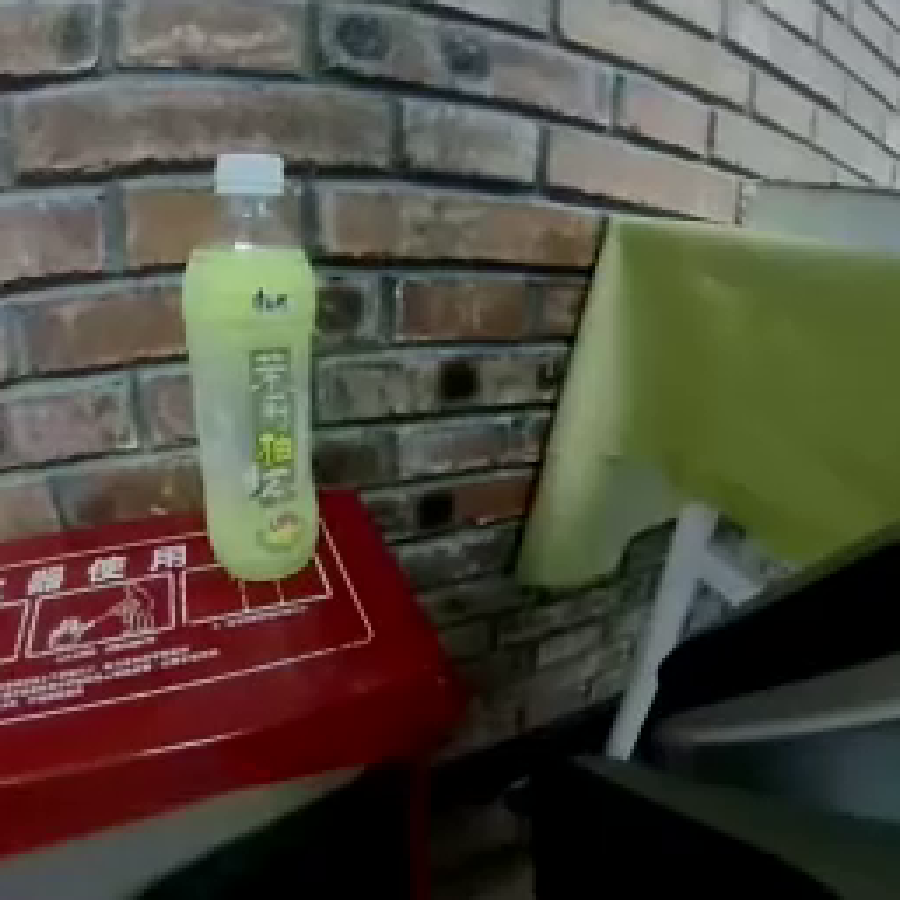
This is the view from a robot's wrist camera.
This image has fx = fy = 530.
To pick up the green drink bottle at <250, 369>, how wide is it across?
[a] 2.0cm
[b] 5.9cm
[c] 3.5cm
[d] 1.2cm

[b]

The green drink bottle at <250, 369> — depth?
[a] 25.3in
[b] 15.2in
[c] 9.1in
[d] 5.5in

[c]

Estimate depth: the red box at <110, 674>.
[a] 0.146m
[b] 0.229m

[b]

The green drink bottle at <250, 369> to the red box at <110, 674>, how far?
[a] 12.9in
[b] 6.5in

[b]

